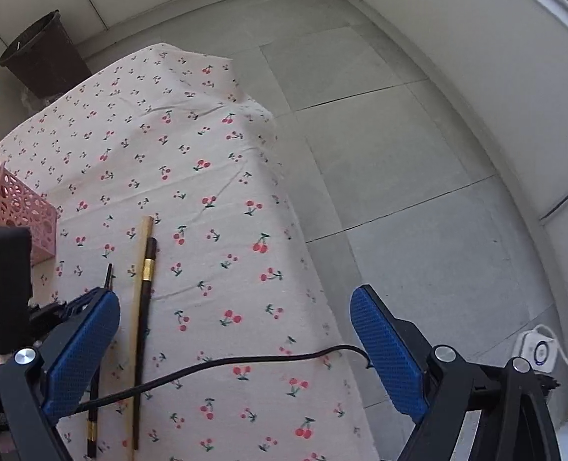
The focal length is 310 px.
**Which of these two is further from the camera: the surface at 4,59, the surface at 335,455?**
The surface at 4,59

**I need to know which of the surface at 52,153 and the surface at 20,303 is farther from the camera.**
The surface at 52,153

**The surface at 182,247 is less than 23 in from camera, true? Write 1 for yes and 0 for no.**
1

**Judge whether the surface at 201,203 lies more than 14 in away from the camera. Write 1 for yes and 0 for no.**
0

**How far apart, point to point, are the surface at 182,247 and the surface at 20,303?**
6.2 in

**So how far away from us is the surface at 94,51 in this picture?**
34.4 in

